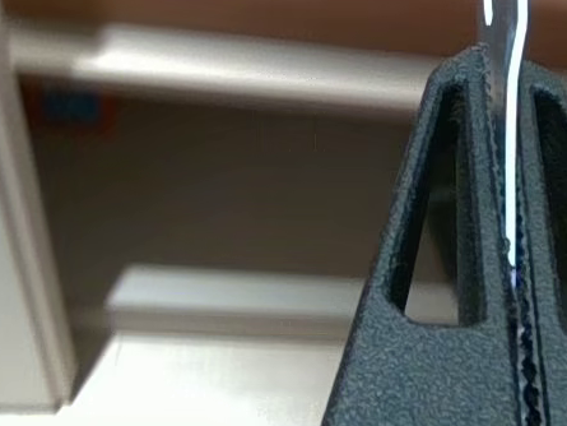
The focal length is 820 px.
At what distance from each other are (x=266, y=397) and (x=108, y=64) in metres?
0.463

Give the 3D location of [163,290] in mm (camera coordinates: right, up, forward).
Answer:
(-140, -90, 1041)

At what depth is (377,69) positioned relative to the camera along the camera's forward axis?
0.755m

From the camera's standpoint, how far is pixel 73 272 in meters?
1.044

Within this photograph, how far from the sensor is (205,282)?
1048mm

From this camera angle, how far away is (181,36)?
2.495 ft

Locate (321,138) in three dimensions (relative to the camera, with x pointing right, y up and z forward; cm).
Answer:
(5.7, 10.9, 118.9)

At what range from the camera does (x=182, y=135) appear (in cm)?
117.9

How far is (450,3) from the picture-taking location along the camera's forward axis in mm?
715

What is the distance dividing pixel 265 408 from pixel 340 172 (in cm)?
33.5

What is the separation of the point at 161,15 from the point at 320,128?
0.484 metres

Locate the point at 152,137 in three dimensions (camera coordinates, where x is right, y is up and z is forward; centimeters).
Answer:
(-17.7, 10.7, 117.3)

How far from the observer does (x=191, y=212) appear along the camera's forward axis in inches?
43.57

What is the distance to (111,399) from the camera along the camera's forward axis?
100.6 cm

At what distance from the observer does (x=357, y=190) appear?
113.7 cm
